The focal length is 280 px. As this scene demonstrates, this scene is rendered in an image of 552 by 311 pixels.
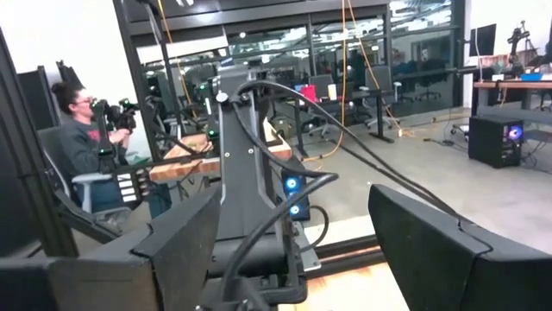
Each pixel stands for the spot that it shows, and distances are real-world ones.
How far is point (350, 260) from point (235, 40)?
4653mm

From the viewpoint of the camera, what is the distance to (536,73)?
269.2 centimetres

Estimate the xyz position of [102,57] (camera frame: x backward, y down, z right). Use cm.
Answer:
(-252.6, -86.3, -157.1)

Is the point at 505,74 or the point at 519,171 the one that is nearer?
the point at 519,171

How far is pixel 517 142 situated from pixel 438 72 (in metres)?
2.337

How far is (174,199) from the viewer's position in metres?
1.586

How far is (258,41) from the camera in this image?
15.147 feet

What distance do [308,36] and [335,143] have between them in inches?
70.83

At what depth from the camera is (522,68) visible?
288.1 cm

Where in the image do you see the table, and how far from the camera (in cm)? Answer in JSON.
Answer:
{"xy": [183, 168], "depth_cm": 149.0}

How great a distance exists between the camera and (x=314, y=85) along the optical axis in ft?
13.213

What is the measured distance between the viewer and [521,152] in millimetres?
2771

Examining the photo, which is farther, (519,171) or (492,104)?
(492,104)

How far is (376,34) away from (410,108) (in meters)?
1.364

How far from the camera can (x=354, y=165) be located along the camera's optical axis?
3.513 meters

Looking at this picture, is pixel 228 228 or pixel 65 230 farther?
pixel 65 230

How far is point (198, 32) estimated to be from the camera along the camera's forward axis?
4721mm

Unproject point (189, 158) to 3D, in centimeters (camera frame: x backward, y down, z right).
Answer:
(-161.4, 3.3, -49.4)
